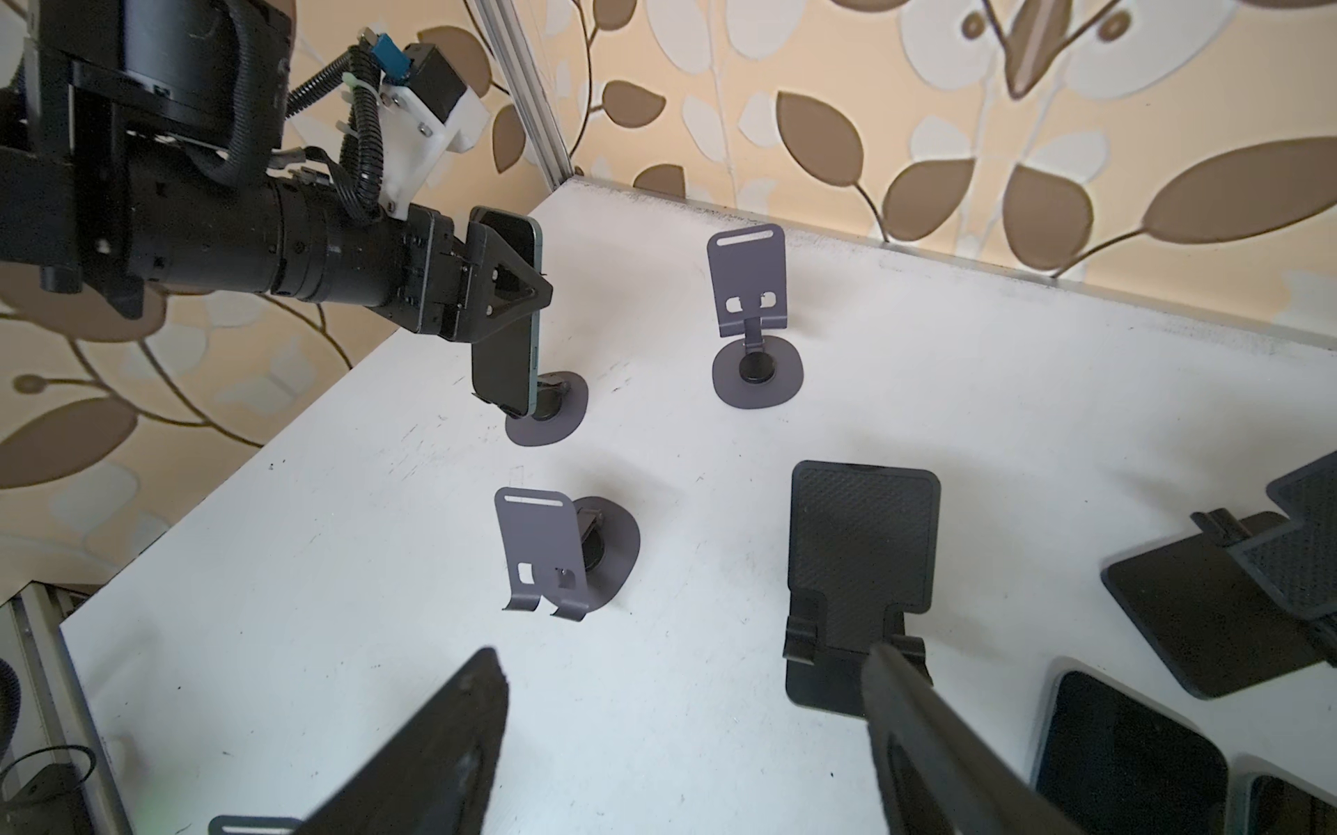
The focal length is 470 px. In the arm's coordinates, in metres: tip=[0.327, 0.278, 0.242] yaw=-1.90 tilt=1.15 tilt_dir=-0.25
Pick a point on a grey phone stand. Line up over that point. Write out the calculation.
Grey phone stand: at (573, 543)
Where the gripper would land: (748, 761)
Error right in the image ≈ -0.097 m
Error up in the image ≈ 0.103 m
Image right, in the arm's axes = (cos(yaw), sin(yaw)) = (cos(-1.90), sin(-1.90)) = (-0.323, -0.946)
Image up, in the arm's axes = (-sin(yaw), cos(yaw)) = (0.946, -0.323)
Move = error right * image right + error up * image up = -0.097 * (-0.323, -0.946) + 0.103 * (0.946, -0.323) = (0.129, 0.058) m
Target = tip + move = (0.327, 0.278) + (0.129, 0.058) = (0.456, 0.336) m
Length of the move = sqrt(0.129^2 + 0.058^2) = 0.141 m
Lined up already (within 0.02 m)? 0.141 >= 0.02, so no
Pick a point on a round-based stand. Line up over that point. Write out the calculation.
Round-based stand: at (782, 372)
Where the gripper would land: (748, 761)
Error right in the image ≈ 0.057 m
Error up in the image ≈ 0.270 m
Image right, in the arm's axes = (cos(yaw), sin(yaw)) = (cos(-1.90), sin(-1.90)) = (-0.323, -0.946)
Image up, in the arm's axes = (-sin(yaw), cos(yaw)) = (0.946, -0.323)
Move = error right * image right + error up * image up = 0.057 * (-0.323, -0.946) + 0.270 * (0.946, -0.323) = (0.237, -0.141) m
Target = tip + move = (0.327, 0.278) + (0.237, -0.141) = (0.564, 0.137) m
Length of the move = sqrt(0.237^2 + (-0.141)^2) = 0.276 m
Lined up already (within 0.02 m)? 0.276 >= 0.02, so no
